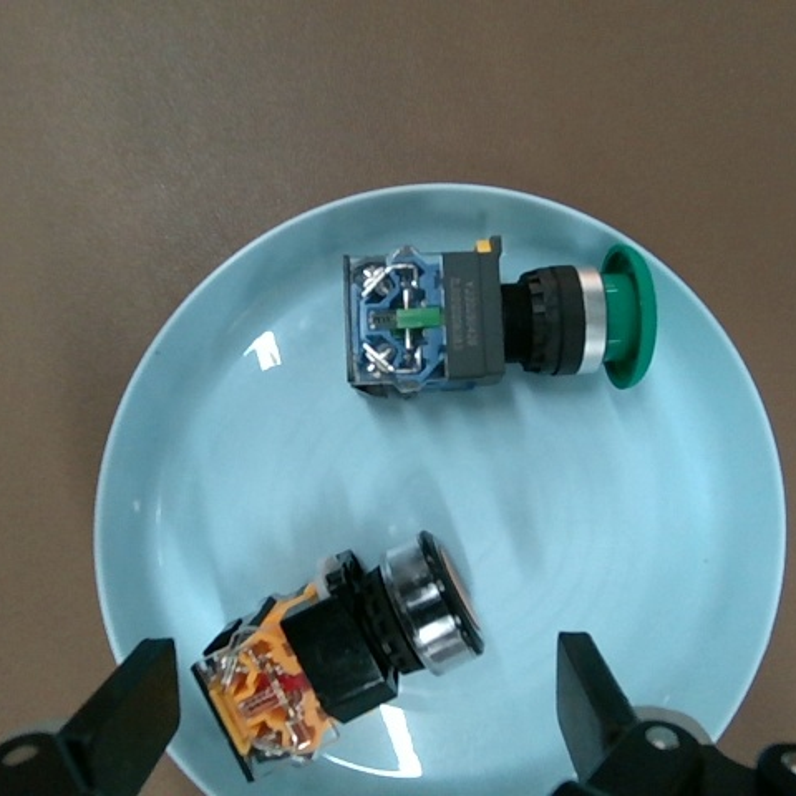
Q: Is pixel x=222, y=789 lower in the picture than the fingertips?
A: yes
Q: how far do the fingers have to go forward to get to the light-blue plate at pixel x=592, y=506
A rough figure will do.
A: ~3 cm
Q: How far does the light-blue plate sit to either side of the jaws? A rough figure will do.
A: 6 cm to the right
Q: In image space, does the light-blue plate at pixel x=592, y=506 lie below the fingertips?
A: no
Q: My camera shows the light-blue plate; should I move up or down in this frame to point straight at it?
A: up
